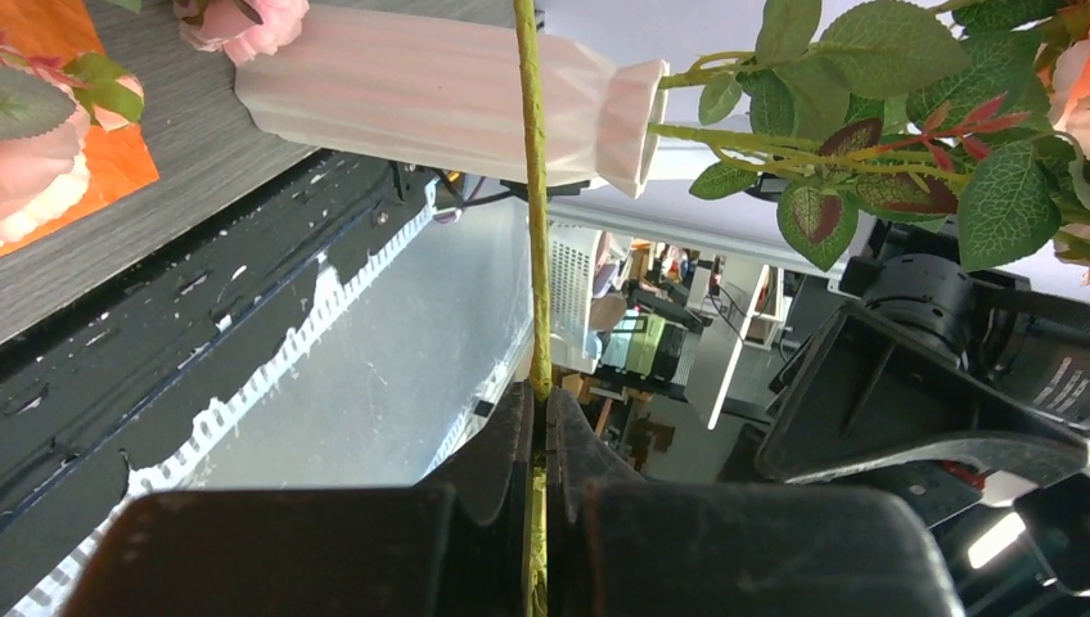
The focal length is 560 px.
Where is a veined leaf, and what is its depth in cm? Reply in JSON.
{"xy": [1008, 212], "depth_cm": 17.5}
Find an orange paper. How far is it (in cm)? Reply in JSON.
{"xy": [115, 153], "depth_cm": 26.4}
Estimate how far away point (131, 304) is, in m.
0.29
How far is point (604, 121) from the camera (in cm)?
27.1
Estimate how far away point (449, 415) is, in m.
0.78
